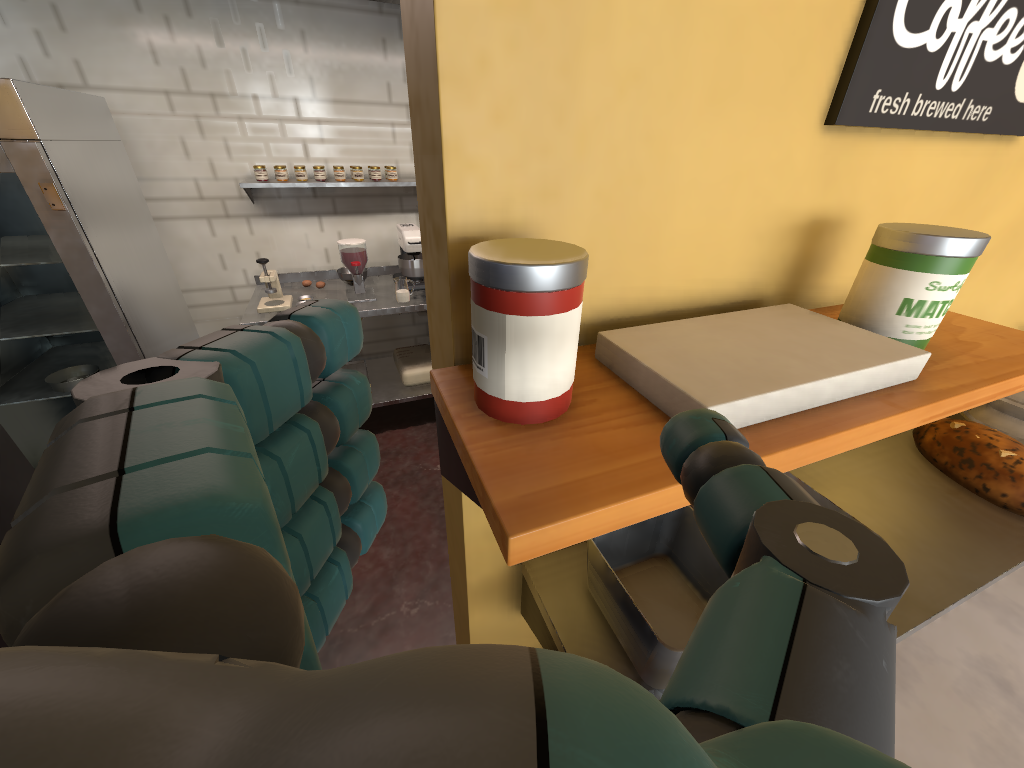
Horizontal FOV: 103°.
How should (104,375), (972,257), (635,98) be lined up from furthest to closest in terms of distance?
1. (972,257)
2. (635,98)
3. (104,375)

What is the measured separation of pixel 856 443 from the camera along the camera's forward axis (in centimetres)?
32.2

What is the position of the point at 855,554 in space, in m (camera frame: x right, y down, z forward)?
(0.081, 0.040, 0.097)

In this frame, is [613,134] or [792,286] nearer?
[613,134]

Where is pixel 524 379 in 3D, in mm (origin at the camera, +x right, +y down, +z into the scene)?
(9, -3, 284)

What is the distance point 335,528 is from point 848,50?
57.1 cm

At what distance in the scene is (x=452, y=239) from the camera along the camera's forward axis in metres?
0.327

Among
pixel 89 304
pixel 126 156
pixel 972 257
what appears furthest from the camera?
pixel 126 156

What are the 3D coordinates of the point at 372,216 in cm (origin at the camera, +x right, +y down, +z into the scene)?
(-91.0, -109.3, 266.5)

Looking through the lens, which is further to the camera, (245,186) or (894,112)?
(245,186)

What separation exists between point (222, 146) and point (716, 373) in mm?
2889

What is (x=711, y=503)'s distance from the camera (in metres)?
0.126

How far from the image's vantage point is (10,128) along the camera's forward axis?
4.407ft

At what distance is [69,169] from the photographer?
1.504 meters

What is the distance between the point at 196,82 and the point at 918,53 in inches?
113.47

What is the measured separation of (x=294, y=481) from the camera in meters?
0.118

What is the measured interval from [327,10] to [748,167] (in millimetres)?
2728

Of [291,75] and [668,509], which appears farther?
[291,75]

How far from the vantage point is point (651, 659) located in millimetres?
407

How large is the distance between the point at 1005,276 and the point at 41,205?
263.7cm

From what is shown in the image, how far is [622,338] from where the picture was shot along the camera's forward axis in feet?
1.230

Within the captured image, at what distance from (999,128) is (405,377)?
8.382ft

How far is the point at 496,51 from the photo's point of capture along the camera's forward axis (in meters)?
0.278
